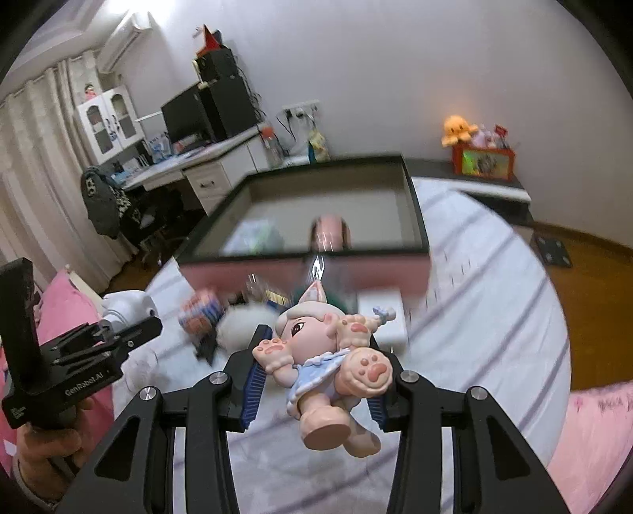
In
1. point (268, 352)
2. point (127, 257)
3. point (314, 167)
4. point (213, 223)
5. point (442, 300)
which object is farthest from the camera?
point (127, 257)

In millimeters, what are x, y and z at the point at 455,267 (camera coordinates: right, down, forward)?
(150, -4, 224)

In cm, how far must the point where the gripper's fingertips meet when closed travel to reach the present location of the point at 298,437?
8.9

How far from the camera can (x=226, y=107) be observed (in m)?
1.08

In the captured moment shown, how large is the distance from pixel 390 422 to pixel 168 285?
0.35 metres

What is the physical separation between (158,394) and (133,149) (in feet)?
9.13

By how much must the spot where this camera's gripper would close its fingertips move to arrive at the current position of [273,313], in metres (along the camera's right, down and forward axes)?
(-0.029, -0.007, 0.042)

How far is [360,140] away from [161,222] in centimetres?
156.6

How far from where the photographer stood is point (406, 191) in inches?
12.73

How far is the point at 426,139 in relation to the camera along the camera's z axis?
1.10 meters

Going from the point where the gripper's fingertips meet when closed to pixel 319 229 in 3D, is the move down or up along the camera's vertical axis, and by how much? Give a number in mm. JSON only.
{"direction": "up", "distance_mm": 80}

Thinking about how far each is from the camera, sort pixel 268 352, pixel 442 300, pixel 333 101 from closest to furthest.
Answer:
pixel 268 352, pixel 442 300, pixel 333 101

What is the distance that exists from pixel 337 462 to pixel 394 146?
4.729 ft

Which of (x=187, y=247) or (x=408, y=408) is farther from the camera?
(x=187, y=247)

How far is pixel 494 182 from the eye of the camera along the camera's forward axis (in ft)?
2.86

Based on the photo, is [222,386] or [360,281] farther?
[360,281]

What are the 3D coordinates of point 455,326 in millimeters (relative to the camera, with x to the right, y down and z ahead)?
(124, 47, 180)

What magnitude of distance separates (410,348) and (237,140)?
1.33 metres

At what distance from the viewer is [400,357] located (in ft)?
0.58

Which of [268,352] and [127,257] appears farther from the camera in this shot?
[127,257]

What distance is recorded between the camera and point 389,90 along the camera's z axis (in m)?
0.98

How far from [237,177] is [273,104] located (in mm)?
561

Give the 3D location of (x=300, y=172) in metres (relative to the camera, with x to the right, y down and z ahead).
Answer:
(-0.020, -0.169, 0.396)

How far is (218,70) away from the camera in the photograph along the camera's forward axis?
3.059 feet

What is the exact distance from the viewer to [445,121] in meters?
0.98

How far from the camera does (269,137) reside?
1313 millimetres

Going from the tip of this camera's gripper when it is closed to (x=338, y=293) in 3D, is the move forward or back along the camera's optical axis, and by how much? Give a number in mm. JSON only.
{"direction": "forward", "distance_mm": 53}
